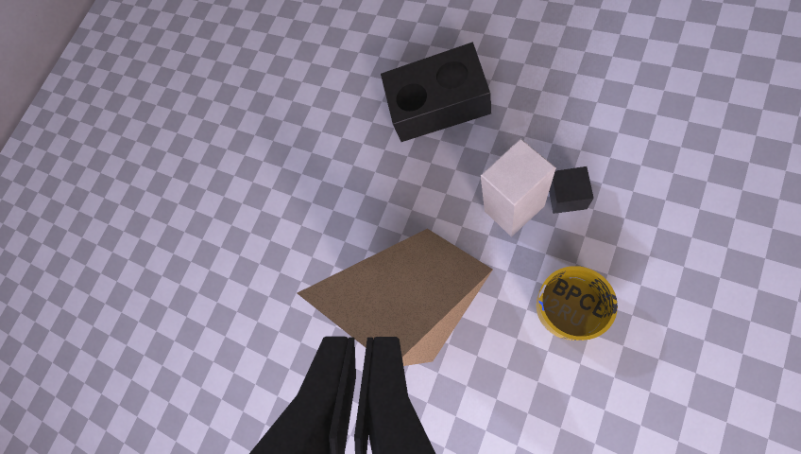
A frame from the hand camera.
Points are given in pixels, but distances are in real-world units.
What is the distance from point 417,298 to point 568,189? 13.6 cm
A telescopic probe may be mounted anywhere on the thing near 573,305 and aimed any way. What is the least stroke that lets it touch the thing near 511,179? 4.1 cm
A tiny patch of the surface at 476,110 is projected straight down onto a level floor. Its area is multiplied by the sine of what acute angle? 0°
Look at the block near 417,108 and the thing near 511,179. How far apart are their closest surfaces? 6.5 cm
